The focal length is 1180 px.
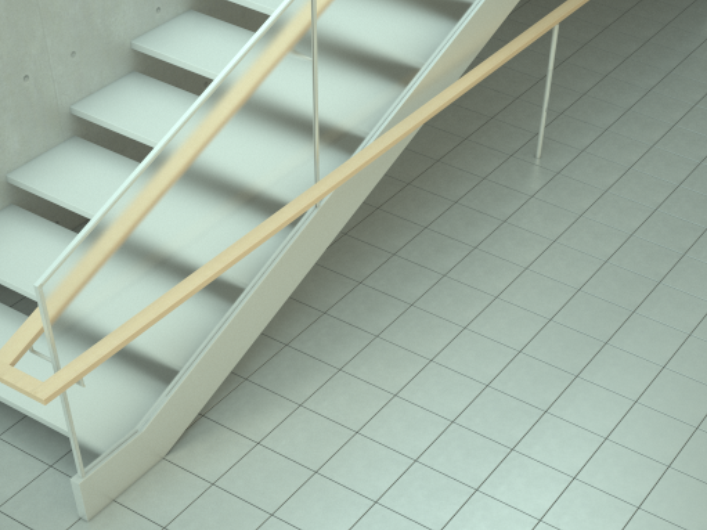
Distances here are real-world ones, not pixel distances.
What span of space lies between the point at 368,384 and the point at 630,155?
107 inches

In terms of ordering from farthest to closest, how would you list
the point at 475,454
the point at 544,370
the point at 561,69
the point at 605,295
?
1. the point at 561,69
2. the point at 605,295
3. the point at 544,370
4. the point at 475,454

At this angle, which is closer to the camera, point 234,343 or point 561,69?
point 234,343

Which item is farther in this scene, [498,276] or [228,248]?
[498,276]

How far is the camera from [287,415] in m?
5.52

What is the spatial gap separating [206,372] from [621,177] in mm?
3149

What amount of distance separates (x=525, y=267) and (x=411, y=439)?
153cm

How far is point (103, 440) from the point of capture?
193 inches

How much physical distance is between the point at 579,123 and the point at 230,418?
3.45m

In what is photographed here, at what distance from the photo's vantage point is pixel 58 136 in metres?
6.47

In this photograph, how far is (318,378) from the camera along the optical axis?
18.8 ft

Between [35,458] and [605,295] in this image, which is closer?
[35,458]

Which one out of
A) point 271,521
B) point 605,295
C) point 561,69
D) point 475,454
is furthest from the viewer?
point 561,69

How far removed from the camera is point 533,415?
18.2ft

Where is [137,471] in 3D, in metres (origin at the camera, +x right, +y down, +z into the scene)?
(-0.94, 0.89, 5.14)

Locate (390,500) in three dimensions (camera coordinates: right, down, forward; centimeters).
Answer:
(16, 101, 507)

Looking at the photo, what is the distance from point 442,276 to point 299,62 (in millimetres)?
1623

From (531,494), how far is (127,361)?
1.81 m

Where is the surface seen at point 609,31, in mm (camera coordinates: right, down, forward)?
(1820, -1592, 8920)

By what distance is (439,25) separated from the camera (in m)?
6.17

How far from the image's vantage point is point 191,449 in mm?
5326

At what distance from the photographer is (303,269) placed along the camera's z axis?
228 inches

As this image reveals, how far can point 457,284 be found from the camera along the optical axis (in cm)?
640
